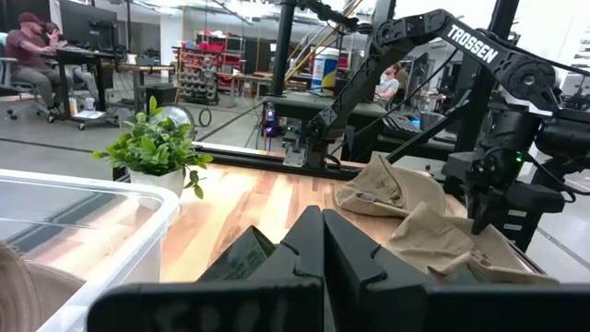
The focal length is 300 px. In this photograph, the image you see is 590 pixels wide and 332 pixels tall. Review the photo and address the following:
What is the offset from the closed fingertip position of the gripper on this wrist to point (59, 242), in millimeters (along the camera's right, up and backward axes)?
(-216, -45, -146)

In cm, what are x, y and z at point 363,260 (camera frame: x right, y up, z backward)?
(1.5, -2.1, -6.8)

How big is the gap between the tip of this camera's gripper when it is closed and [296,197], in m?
0.51

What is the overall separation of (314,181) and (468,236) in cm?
34.1

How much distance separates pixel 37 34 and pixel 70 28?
0.33 meters

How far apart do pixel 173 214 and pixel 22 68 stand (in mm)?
4288

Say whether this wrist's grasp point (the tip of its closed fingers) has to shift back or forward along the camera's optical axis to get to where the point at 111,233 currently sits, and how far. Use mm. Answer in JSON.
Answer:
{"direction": "forward", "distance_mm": 146}

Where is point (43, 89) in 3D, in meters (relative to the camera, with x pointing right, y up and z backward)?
(-2.816, 0.873, -3.276)

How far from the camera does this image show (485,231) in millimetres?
495

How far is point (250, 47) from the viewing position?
407.6 cm

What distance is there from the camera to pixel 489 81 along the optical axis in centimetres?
64.4

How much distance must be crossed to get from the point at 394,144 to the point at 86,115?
356.2 centimetres

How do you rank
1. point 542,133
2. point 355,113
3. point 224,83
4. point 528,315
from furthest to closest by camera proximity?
1. point 224,83
2. point 355,113
3. point 542,133
4. point 528,315

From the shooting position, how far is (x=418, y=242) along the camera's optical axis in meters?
0.49

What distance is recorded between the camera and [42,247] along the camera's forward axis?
0.26 meters

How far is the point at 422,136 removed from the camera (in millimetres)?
729

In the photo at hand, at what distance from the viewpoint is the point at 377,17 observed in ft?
3.17

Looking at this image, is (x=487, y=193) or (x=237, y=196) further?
(x=237, y=196)

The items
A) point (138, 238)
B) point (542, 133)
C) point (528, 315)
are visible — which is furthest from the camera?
point (542, 133)

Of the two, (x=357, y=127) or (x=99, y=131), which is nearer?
(x=357, y=127)

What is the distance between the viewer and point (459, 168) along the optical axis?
484 millimetres

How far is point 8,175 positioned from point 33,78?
13.446 ft

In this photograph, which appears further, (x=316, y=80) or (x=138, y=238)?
(x=316, y=80)

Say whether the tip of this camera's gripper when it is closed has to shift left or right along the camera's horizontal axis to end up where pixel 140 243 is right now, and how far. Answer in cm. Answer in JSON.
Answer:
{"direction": "left", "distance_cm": 10.8}

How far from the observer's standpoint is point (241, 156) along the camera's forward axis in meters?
0.80

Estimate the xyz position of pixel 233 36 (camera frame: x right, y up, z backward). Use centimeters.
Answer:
(-86.6, 179.3, -403.4)

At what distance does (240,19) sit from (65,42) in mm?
2019
